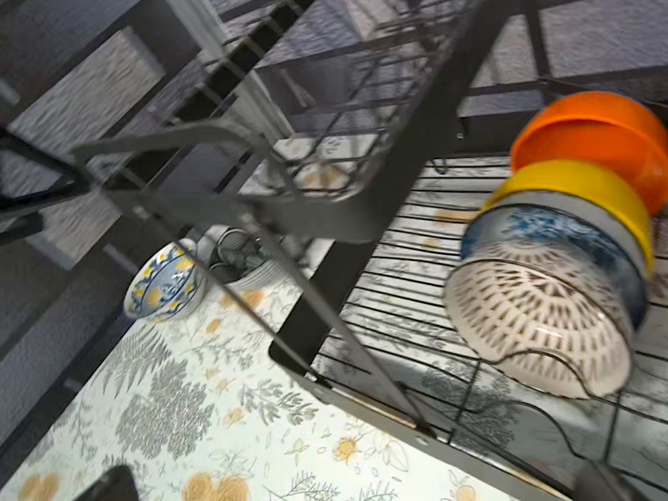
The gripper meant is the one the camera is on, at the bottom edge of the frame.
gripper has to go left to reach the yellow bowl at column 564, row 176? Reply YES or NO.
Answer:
NO
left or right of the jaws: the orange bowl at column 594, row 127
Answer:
Right
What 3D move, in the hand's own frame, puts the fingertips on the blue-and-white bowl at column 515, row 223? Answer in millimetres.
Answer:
Right: 95 millimetres, down: 24 millimetres, forward: 177 millimetres
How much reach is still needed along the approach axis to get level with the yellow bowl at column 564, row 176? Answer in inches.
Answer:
7.8 inches
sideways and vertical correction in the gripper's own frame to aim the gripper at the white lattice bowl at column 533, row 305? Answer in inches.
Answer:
Right: 5.0 inches, down: 3.8 inches
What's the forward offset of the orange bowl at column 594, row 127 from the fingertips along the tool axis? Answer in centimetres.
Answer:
24.4 centimetres
